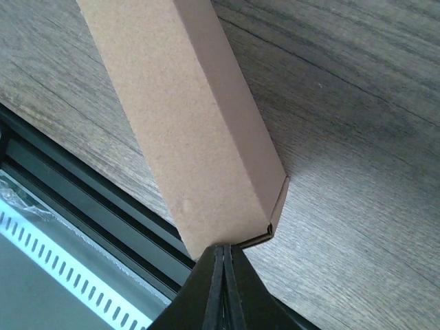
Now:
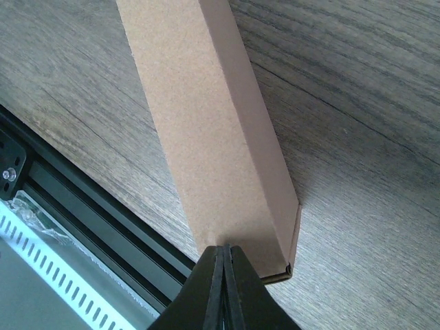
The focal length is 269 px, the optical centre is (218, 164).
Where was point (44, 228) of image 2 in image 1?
[26, 206]
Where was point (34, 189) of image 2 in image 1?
[12, 167]
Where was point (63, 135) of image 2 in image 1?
[38, 109]
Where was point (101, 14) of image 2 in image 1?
out of view
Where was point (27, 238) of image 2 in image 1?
[9, 218]
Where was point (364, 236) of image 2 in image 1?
[341, 190]
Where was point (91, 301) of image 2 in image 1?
[78, 275]
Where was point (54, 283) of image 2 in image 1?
[40, 260]
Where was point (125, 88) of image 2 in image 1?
[98, 56]
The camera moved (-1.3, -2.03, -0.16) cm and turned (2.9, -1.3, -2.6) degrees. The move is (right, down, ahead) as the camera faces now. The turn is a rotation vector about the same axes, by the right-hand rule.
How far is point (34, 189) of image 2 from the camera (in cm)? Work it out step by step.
Same point in image 1: (12, 167)
Lens distortion: small
Corrected for the turn = (12, 167) rotated by (-2.9, 1.3, 2.6) degrees = (21, 171)
Parallax in y = 171 - 189 = -18 px
Pixels from centre = 171 - 164 = 7 px
Depth = (focal length · move down - pixels from centre · move ahead) / parallax = (269 · (-2.03) - 7 · (-0.16)) / (-18) = (-546.07 - (-1.12)) / (-18) = -544.95 / (-18) = 30.3 cm
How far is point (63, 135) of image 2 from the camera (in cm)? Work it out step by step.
Same point in image 1: (38, 109)
Lens distortion: small
Corrected for the turn = (38, 109) rotated by (-2.9, 1.3, 2.6) degrees = (51, 116)
Parallax in y = 116 - 135 = -19 px
Pixels from centre = 116 - 164 = -48 px
Depth = (focal length · move down - pixels from centre · move ahead) / parallax = (269 · (-2.03) - (-48) · (-0.16)) / (-19) = (-546.07 - 7.68) / (-19) = -553.75 / (-19) = 29.1 cm
